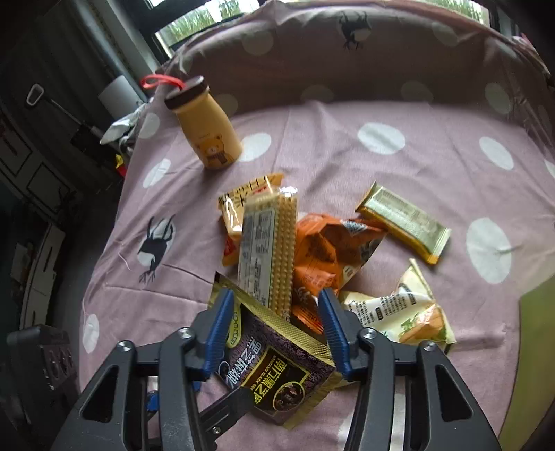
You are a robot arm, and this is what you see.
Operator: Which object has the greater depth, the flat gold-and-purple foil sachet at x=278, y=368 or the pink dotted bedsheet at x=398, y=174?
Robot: The pink dotted bedsheet.
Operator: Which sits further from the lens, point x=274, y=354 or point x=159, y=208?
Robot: Point x=159, y=208.
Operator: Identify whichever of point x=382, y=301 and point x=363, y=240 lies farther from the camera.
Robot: Point x=363, y=240.
